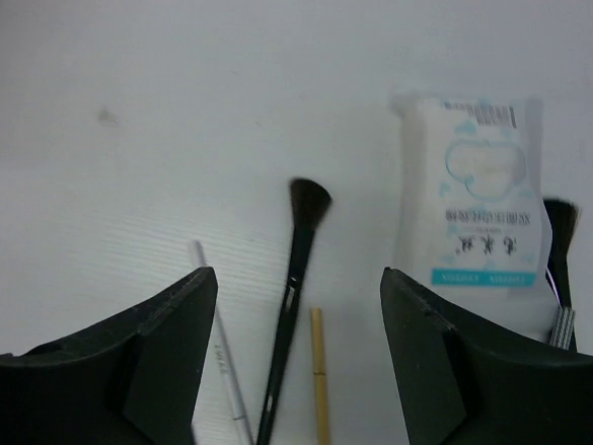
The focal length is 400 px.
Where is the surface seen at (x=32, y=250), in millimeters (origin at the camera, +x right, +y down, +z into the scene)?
(-175, 19, 262)

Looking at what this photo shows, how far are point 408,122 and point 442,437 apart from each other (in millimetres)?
217

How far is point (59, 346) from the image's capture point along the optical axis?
0.077 m

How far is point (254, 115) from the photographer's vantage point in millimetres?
283

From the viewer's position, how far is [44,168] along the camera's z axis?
27.4 cm

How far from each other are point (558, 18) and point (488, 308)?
0.771 ft

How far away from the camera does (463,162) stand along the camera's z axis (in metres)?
0.235

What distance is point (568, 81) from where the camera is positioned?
0.958ft

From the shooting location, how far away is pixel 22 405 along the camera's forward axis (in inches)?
2.04

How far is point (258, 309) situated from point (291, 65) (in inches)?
6.92

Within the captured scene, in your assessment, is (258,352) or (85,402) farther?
(258,352)

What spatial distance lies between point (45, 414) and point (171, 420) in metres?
0.051

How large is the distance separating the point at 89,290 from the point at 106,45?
0.180 meters

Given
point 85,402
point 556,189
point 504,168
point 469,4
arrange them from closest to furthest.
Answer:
1. point 85,402
2. point 504,168
3. point 556,189
4. point 469,4

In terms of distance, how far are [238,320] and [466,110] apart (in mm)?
194

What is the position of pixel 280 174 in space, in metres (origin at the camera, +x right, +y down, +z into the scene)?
(-0.011, -0.033, 0.275)

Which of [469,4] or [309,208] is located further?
[469,4]

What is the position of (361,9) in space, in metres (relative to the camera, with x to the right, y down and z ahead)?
(0.049, -0.162, 0.302)

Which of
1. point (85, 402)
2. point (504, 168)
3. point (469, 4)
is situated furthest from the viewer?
point (469, 4)

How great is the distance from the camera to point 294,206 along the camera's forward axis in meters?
0.266

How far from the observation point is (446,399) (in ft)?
0.272

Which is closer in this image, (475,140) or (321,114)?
(475,140)

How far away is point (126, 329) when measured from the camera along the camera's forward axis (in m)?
0.087
